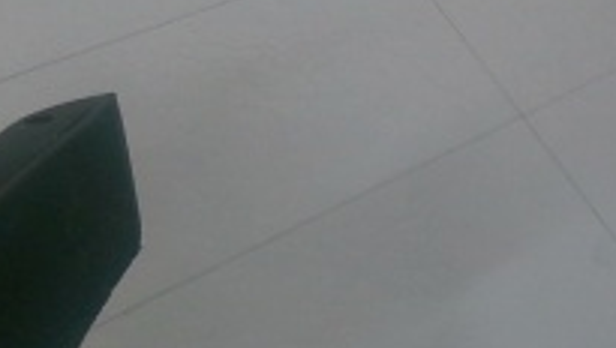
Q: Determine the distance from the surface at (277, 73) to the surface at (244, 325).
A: around 9.0 centimetres
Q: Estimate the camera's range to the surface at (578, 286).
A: around 19.9 centimetres
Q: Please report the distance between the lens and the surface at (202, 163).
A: around 21.9 centimetres
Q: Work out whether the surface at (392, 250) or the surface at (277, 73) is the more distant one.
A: the surface at (277, 73)
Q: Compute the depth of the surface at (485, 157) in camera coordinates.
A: around 22.1 centimetres
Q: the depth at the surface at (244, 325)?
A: around 19.4 centimetres
